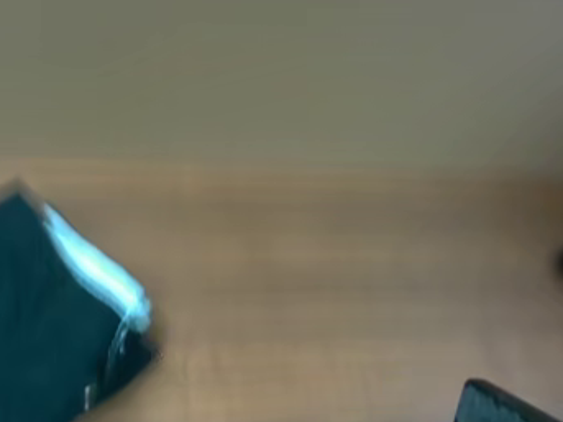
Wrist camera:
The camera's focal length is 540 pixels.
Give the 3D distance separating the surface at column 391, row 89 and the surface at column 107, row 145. Approximately 0.387 m
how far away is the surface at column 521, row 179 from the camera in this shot Approximately 0.930 m
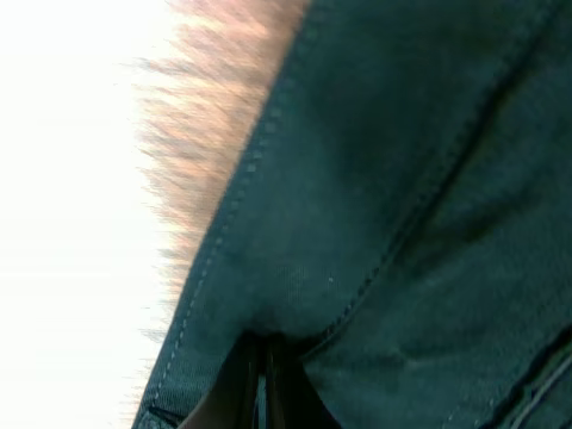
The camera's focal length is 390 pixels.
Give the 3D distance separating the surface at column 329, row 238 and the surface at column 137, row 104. Approximately 0.049 m
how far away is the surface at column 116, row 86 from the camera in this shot Approximately 0.072 m
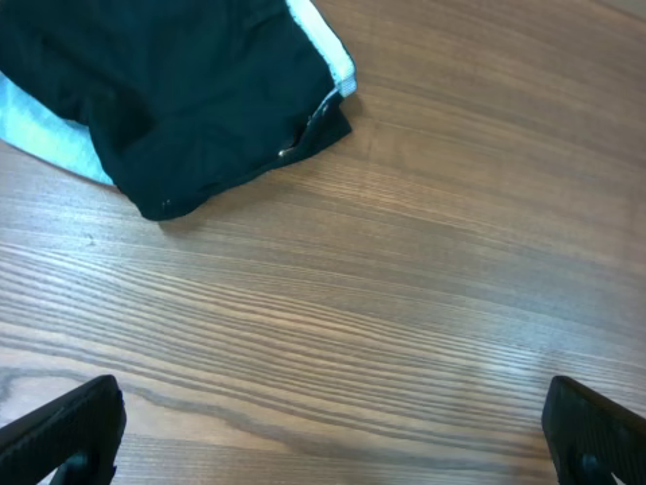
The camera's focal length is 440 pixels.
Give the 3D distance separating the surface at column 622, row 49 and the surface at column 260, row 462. Approximately 0.718 m
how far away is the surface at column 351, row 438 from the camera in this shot Approximately 0.449 m
